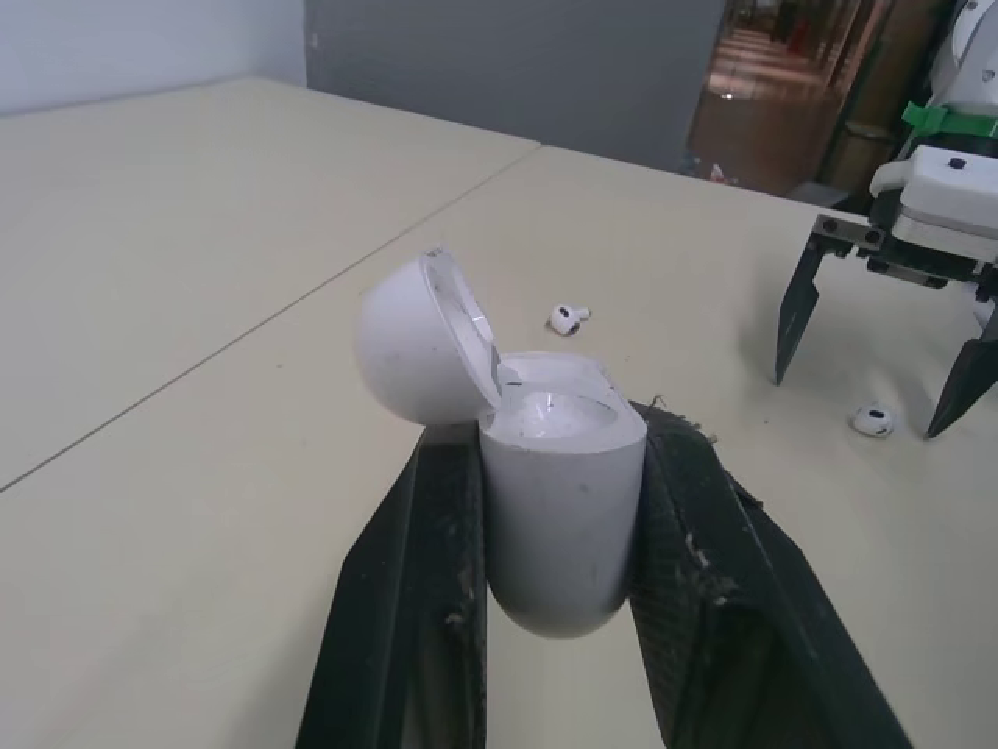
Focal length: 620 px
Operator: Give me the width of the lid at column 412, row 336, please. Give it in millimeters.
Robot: 18 mm.
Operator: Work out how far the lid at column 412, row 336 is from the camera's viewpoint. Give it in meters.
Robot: 0.073 m.
